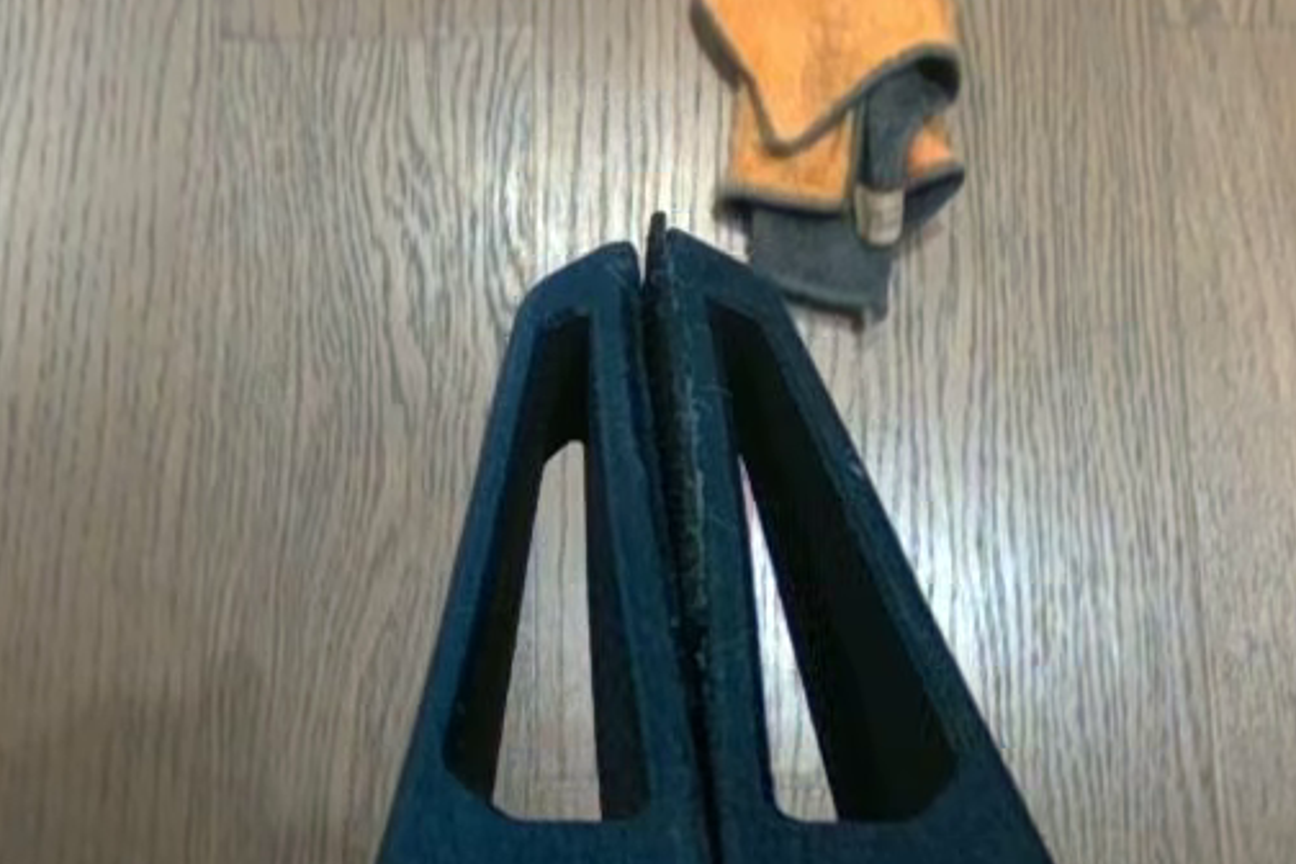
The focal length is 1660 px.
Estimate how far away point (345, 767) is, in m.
0.62
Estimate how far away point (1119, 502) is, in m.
0.64
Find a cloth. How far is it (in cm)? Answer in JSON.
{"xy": [821, 14], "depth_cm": 64.1}
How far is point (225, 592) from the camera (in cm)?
63.5
